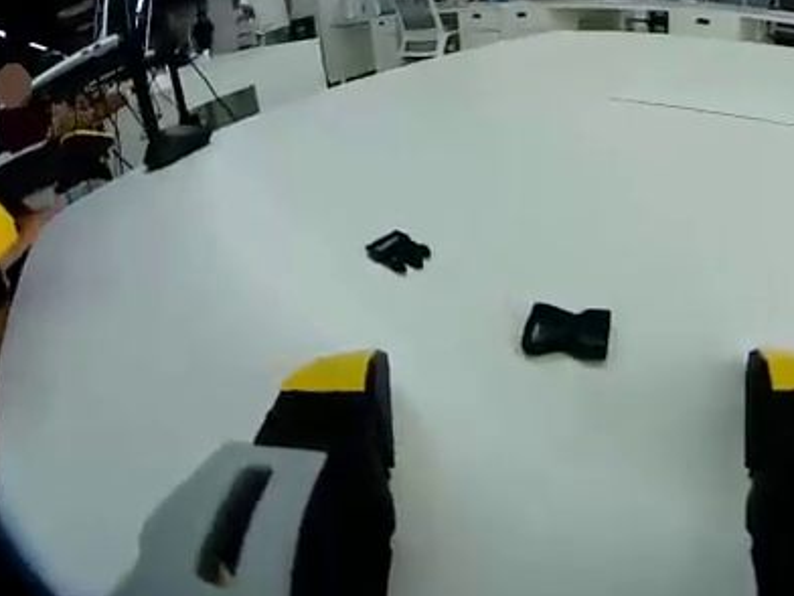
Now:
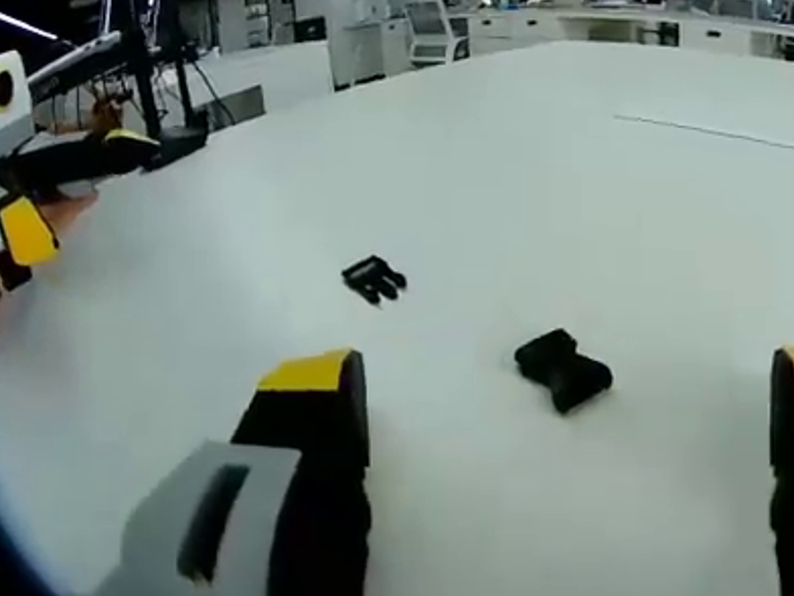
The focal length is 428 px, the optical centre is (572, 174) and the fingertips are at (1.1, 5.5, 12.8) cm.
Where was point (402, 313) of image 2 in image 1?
[425, 282]
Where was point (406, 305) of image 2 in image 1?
[430, 273]
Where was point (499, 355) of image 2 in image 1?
[515, 318]
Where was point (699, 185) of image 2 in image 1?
[695, 159]
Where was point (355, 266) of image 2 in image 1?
[379, 240]
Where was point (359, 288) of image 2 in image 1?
[384, 260]
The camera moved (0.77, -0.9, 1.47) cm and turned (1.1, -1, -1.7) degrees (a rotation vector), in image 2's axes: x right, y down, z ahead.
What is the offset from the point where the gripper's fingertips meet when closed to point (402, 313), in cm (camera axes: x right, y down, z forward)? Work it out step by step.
In image 1: (425, 282)
Lens distortion: too large to triangulate
Depth by eye ≈ 15.9 cm
Right of the camera ≈ -7.0 cm
Down from the camera ≈ 5.7 cm
From the fingertips = (right, down, depth) - fingertips = (-7.0, 5.7, 15.9) - (1.1, 5.5, 12.8) = (-8.1, 0.2, 3.1) cm
Between the fingers? no
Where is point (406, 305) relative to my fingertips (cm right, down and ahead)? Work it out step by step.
In image 1: (430, 273)
Lens distortion: too large to triangulate
Depth by eye ≈ 16.5 cm
Right of the camera ≈ -7.0 cm
Down from the camera ≈ 5.5 cm
From the fingertips = (right, down, depth) - fingertips = (-7.0, 5.5, 16.5) - (1.1, 5.5, 12.8) = (-8.1, 0.0, 3.7) cm
Between the fingers? no
